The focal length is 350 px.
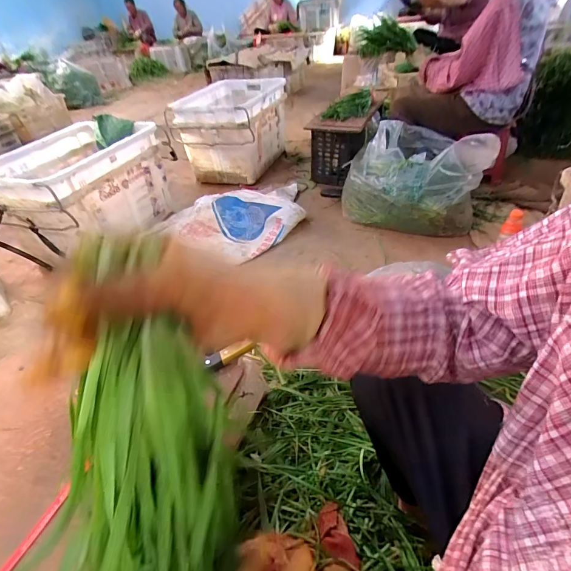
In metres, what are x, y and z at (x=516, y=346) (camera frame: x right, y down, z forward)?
(0.190, 0.050, 0.281)

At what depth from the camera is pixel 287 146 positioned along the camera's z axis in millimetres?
2255

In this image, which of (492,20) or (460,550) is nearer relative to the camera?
(460,550)

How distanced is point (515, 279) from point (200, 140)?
184.1cm

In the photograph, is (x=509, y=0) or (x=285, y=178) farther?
(x=285, y=178)

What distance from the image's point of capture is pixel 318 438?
738mm

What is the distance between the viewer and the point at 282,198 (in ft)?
5.155

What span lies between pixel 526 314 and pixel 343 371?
14.4cm

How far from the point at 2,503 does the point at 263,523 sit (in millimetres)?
352

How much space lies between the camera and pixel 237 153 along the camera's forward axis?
1758mm

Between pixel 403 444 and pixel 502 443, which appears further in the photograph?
pixel 403 444

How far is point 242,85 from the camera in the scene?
2087 millimetres

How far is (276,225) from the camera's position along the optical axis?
1.496 meters

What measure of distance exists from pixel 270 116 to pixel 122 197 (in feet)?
3.097

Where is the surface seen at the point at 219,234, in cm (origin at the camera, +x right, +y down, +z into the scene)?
(-27.8, -21.3, 149.6)

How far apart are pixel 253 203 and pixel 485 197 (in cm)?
104.5

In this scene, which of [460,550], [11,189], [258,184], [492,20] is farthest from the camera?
[258,184]

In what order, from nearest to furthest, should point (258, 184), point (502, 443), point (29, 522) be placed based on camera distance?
point (502, 443) → point (29, 522) → point (258, 184)

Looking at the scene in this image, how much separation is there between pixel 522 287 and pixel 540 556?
0.584 ft

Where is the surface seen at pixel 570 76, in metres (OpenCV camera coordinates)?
(1.366, -0.998, 1.678)

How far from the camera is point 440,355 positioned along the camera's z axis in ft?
1.048

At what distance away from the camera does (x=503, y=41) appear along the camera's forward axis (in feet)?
4.460

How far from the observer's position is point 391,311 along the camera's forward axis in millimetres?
296
